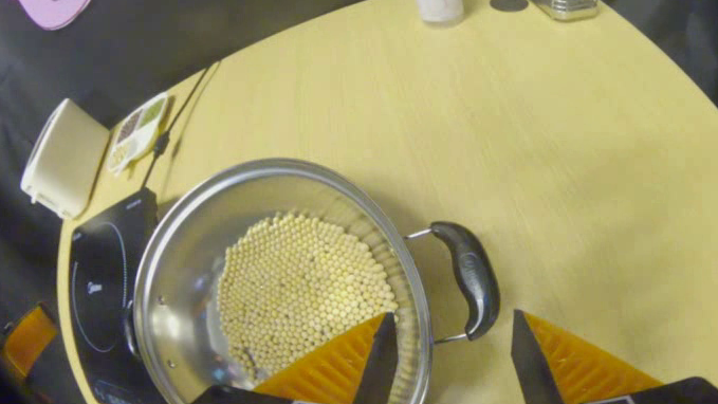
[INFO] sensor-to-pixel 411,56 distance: 0.346 m
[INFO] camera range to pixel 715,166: 0.162 m
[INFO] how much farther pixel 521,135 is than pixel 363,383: 0.152 m
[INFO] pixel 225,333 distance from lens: 0.273 m
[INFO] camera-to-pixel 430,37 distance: 0.354 m
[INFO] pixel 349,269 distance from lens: 0.253 m
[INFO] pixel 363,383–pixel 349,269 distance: 0.157 m
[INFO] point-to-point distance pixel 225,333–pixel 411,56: 0.374 m
